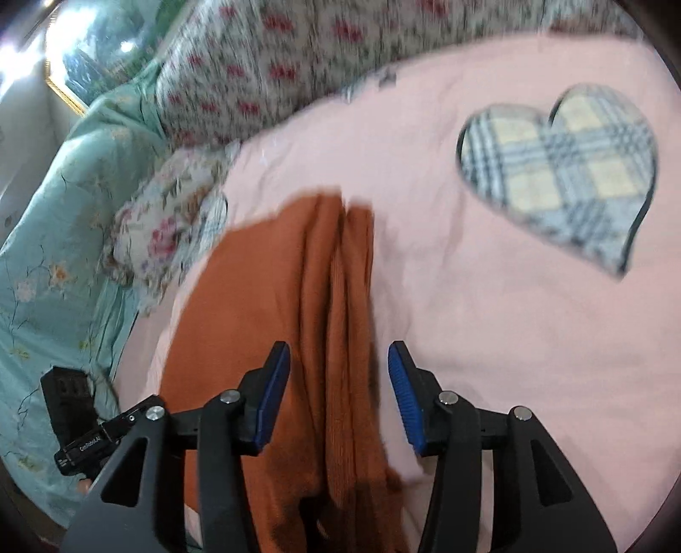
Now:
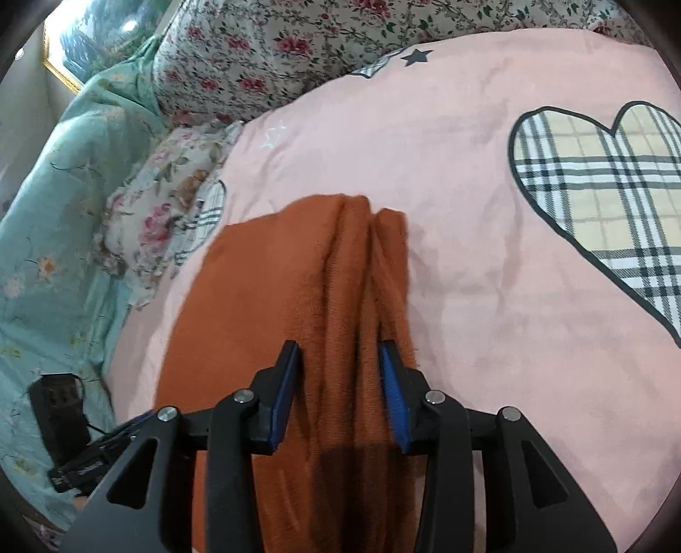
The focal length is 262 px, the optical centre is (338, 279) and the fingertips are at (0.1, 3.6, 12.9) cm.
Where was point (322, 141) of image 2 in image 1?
[309, 156]
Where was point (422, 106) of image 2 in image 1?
[390, 118]
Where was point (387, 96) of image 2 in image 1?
[362, 112]
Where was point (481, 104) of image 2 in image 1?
[437, 110]
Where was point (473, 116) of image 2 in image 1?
[431, 121]
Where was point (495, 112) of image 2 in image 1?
[448, 115]
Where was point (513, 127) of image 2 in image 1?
[463, 126]
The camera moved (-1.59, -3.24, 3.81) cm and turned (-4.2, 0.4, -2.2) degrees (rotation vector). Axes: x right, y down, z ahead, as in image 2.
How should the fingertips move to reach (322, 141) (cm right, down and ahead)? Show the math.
Match in image 1: (309, 156)
Lens distortion: too large to triangulate
Estimated depth ~ 26.5 cm
Right of the camera ~ -1.8 cm
Down from the camera ~ -15.4 cm
Offset = (right, down, depth) - fingertips = (-1.8, -15.4, 26.5) - (0.1, 3.6, 12.9) = (-1.9, -19.0, 13.6) cm
Would closing now pinch that exact spot? no
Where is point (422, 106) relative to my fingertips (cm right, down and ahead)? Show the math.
Match in image 1: (390, 118)
Lens distortion: too large to triangulate
Estimated depth ~ 19.6 cm
Right of the camera ~ 7.9 cm
Down from the camera ~ -16.0 cm
Offset = (right, down, depth) - fingertips = (7.9, -16.0, 19.6) - (0.1, 3.6, 12.9) = (7.8, -19.6, 6.7) cm
Would closing now pinch that exact spot? no
